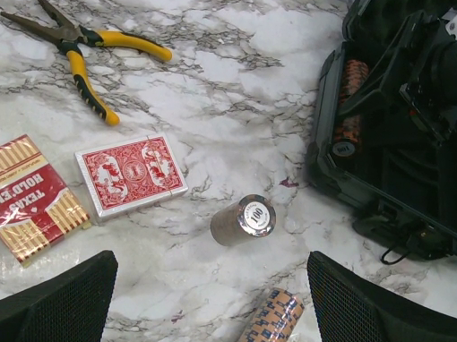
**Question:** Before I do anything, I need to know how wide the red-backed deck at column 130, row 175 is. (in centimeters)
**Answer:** I'd estimate 8.8 cm.

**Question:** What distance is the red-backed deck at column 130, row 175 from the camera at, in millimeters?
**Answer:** I'd estimate 330 mm.

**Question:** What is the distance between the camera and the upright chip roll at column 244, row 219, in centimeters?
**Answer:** Roughly 31.0 cm from the viewpoint.

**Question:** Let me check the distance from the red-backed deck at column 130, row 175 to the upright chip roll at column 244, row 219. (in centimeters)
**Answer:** ~11.6 cm

